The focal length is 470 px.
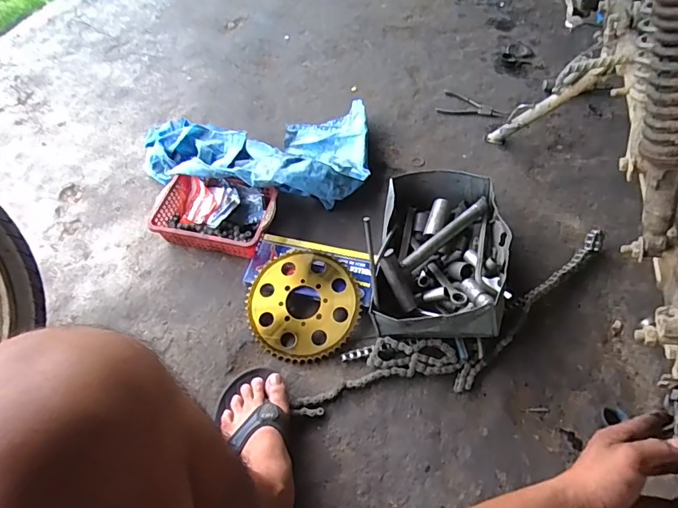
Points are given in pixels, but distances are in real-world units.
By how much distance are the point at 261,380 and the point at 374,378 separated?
18.4 centimetres

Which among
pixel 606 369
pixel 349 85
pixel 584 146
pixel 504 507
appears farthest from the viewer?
pixel 349 85

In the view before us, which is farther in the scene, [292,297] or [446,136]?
[446,136]

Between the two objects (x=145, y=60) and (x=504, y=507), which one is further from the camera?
(x=145, y=60)

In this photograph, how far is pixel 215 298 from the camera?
0.877m

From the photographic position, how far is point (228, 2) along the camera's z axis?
4.994 ft

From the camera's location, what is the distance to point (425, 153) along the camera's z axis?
1.085m

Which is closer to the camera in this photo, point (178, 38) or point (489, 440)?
point (489, 440)

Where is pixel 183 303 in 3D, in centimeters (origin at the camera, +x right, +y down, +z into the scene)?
(-29.2, 9.3, 87.7)

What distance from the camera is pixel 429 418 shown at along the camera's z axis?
0.744 meters

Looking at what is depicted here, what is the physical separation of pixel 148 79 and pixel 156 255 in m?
0.590

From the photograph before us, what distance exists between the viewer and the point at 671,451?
0.432 m

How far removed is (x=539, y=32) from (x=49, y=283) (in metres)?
1.433

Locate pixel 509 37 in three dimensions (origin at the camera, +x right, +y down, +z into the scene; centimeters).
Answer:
(49.8, -63.3, 136.5)

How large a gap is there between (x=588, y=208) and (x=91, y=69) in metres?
1.331

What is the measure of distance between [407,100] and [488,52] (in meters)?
0.323

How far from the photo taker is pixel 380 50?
4.359 ft

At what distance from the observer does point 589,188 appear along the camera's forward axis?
3.336ft

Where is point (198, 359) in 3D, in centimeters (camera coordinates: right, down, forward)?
(-24.5, 18.3, 81.3)

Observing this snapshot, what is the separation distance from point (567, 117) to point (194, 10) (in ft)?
3.813

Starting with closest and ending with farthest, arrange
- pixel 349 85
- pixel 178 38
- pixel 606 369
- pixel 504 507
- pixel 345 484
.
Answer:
pixel 504 507 < pixel 345 484 < pixel 606 369 < pixel 349 85 < pixel 178 38

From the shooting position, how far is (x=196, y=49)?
134.8 cm

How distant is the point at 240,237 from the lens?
921mm
